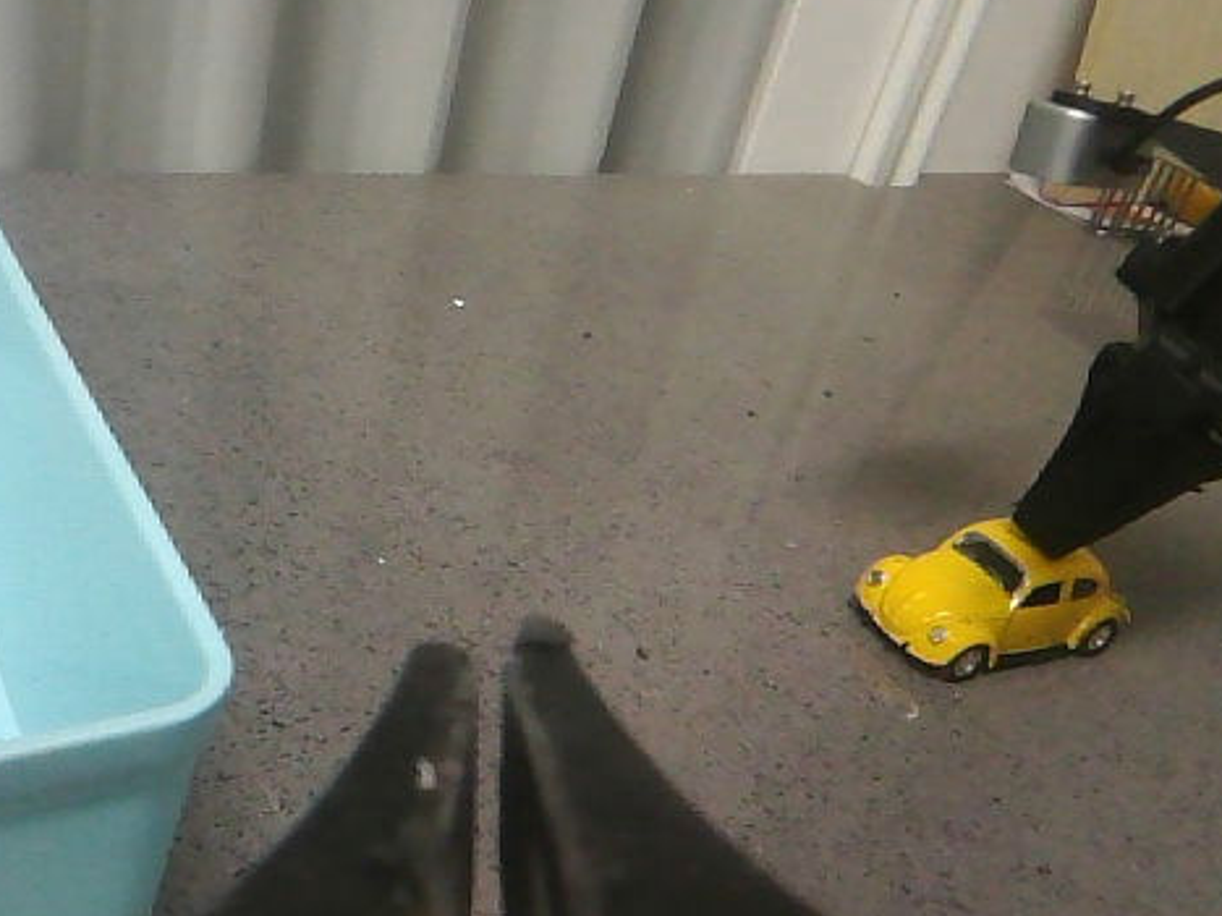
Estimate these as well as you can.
Physically, the car is about 83 mm in length.
A gripper closing on the car needs an opening of about 48 mm.
The car is at a depth of 445 mm.
